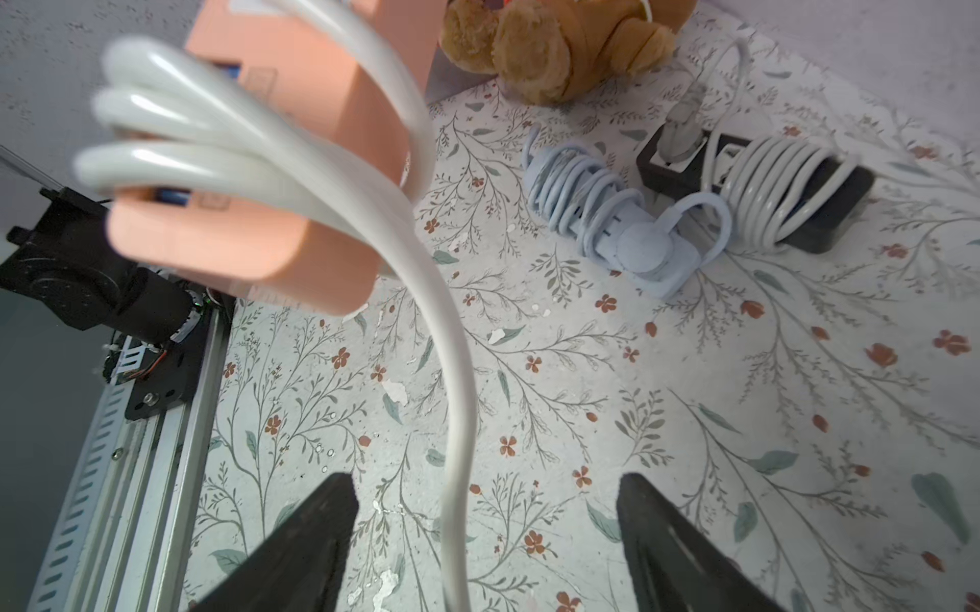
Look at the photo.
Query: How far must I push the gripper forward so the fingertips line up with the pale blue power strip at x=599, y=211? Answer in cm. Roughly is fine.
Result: 21 centimetres more.
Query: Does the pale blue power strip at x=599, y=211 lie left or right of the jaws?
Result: Right, that's it.
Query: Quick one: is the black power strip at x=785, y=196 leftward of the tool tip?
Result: No.
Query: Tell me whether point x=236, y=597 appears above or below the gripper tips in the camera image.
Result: In the camera image, point x=236, y=597 is below the gripper tips.
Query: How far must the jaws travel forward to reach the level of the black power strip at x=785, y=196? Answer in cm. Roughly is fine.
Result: About 18 centimetres, forward only.
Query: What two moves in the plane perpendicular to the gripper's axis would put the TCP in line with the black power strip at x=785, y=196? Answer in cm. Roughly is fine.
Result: Shift 21 centimetres to the right and 4 centimetres up.
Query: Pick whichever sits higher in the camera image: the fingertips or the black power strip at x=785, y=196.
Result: In the camera image, the black power strip at x=785, y=196 appears higher than the fingertips.
